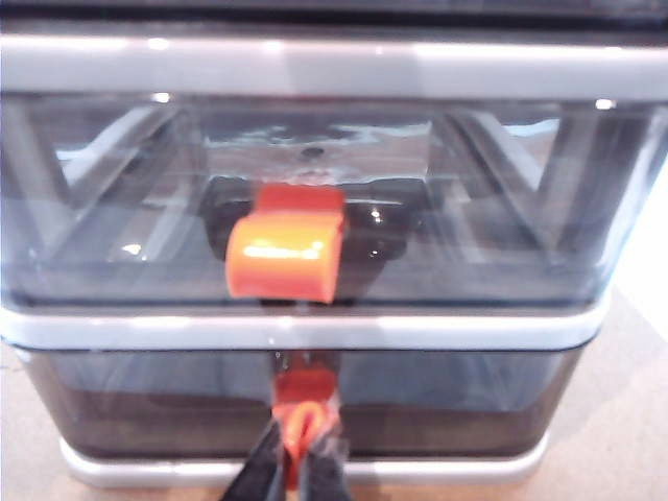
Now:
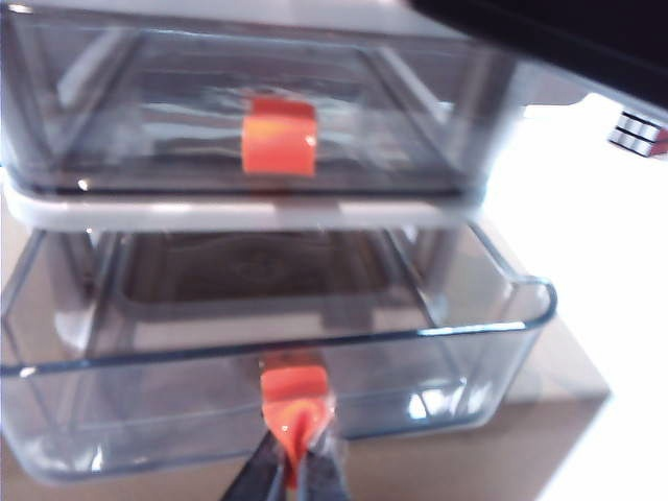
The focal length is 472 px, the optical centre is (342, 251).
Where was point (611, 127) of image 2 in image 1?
out of view
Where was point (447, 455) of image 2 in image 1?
out of view
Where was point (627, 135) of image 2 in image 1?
out of view
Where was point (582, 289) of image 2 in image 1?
out of view
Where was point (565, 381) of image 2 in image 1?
out of view
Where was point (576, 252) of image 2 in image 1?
out of view
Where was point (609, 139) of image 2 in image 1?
out of view
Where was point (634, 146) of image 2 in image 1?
out of view
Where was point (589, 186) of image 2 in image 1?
out of view
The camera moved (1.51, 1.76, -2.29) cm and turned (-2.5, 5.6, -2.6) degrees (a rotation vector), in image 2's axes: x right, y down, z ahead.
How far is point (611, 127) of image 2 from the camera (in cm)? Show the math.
Match in image 1: out of view, so can't triangulate
Estimated depth ~ 66.5 cm
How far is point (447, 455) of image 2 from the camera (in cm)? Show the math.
Match in image 1: out of view, so can't triangulate
Estimated depth ~ 16.6 cm
